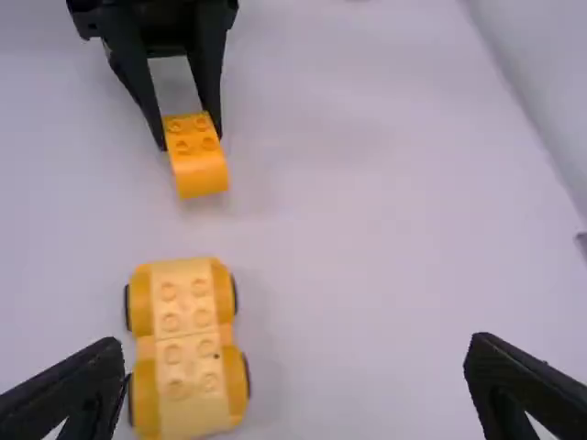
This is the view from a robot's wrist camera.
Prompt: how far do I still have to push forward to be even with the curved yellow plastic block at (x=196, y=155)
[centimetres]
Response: 14.2 centimetres.

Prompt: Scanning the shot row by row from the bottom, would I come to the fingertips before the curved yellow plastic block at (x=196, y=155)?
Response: Yes.

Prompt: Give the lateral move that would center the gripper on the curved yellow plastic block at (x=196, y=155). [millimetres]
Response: Left by 60 millimetres.

